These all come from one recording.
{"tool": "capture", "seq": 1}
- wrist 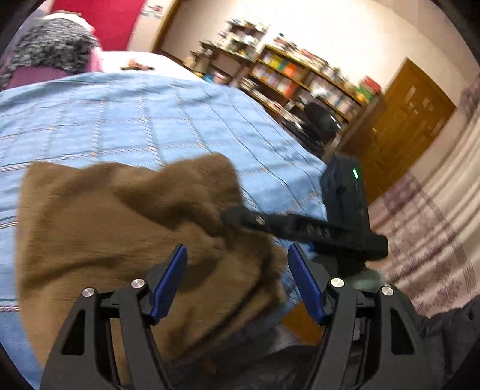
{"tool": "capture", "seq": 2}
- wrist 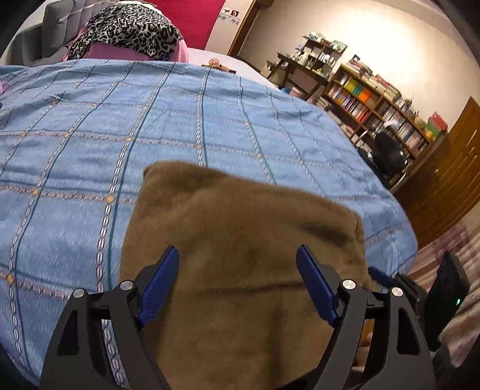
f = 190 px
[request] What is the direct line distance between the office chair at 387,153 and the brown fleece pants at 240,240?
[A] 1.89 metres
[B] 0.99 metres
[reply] [A]
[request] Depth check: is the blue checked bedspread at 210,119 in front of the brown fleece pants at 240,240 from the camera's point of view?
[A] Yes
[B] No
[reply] [B]
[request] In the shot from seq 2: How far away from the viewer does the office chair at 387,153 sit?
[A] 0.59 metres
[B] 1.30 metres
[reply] [B]
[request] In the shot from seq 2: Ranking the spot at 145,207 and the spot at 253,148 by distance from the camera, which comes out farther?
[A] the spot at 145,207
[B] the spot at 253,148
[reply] [B]
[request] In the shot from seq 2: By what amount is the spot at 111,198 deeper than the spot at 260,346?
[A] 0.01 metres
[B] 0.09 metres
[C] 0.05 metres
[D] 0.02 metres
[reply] [B]
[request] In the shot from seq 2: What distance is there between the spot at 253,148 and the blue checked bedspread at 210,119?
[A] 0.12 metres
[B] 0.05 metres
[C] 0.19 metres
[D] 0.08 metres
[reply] [A]
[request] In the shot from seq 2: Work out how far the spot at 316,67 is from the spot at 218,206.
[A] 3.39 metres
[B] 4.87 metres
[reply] [A]
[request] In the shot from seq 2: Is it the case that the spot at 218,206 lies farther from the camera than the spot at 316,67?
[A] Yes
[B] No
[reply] [B]
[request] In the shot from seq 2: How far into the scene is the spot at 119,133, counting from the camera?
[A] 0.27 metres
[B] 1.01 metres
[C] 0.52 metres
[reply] [A]
